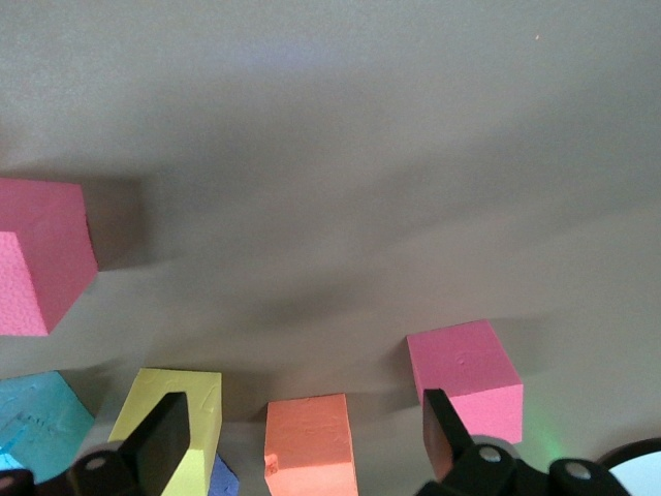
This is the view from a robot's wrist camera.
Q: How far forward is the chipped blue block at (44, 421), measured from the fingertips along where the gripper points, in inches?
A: The remaining forward travel before the fingers are even with the chipped blue block at (44, 421) is 4.1 inches.
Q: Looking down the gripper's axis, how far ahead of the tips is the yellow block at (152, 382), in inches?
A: The forward offset of the yellow block at (152, 382) from the gripper's fingertips along the approach axis is 4.7 inches.
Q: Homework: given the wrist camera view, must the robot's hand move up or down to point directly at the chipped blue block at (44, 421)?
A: Pointing the TCP at the chipped blue block at (44, 421) means moving it in the image down.
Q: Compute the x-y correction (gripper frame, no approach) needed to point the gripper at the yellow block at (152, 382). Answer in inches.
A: The alignment correction needed for the yellow block at (152, 382) in gripper coordinates is 4.6 inches to the left and 2.0 inches down.
